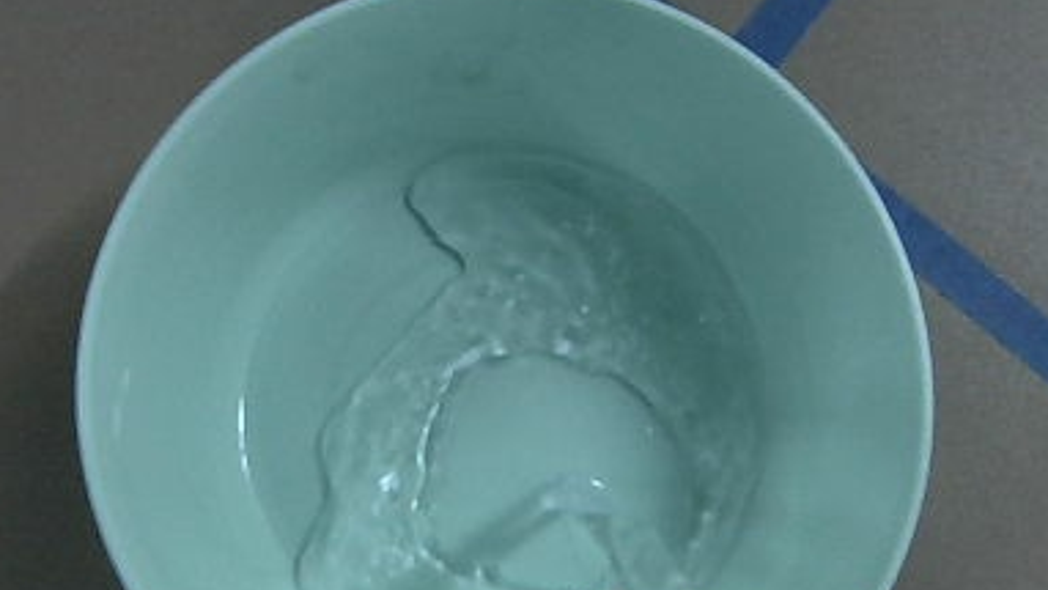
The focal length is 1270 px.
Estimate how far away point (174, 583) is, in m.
0.18
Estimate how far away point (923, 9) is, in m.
0.24
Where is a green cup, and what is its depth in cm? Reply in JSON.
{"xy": [506, 322], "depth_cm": 21.9}
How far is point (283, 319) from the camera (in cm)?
21.2
